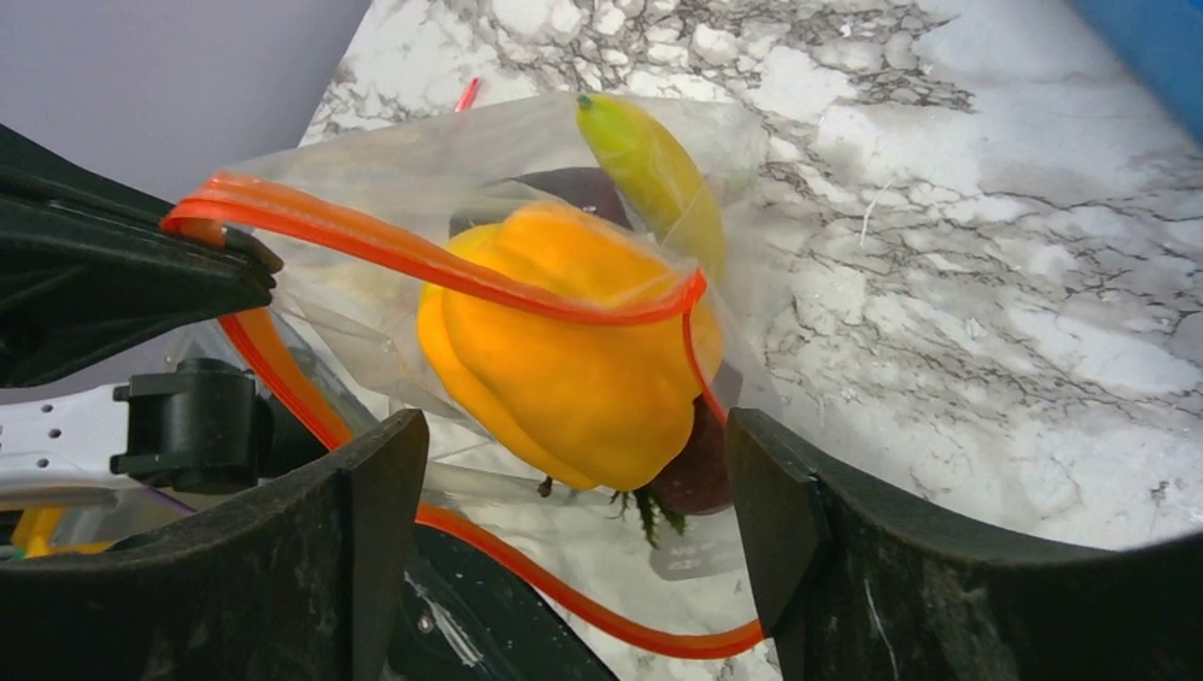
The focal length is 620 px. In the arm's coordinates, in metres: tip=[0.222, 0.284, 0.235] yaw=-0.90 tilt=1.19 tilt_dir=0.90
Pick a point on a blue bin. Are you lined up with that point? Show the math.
Blue bin: pixel (1142, 34)
Spot straight below the gripper: (789, 462)
Offset right in the picture ≈ 0.173 m
Offset up in the picture ≈ 0.167 m
Picture right, in the arm's axes = (cos(yaw), sin(yaw)) = (cos(-0.90), sin(-0.90)) = (0.622, -0.783)
Picture up, in the arm's axes = (-sin(yaw), cos(yaw)) = (0.783, 0.622)
Move = offset right × picture right + offset up × picture up = 0.173 × (0.622, -0.783) + 0.167 × (0.783, 0.622) = (0.238, -0.032) m
New position = tip + move = (0.222, 0.284) + (0.238, -0.032) = (0.460, 0.252) m
Length of the move = √(0.238² + (-0.032)²) = 0.240 m
Lined up (within 0.02 m)? 0.240 ≥ 0.02, so no
